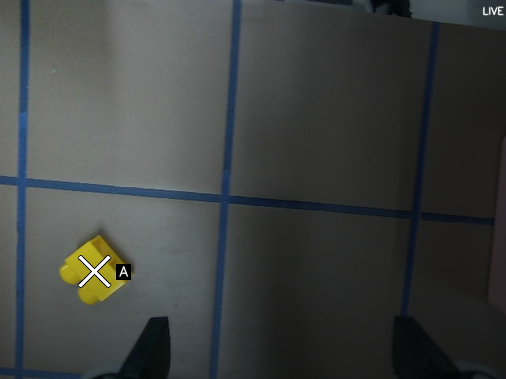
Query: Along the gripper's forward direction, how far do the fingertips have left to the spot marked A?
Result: About 24.9 centimetres, forward only.
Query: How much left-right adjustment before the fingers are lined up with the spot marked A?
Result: Best guess: 19.7 centimetres left.
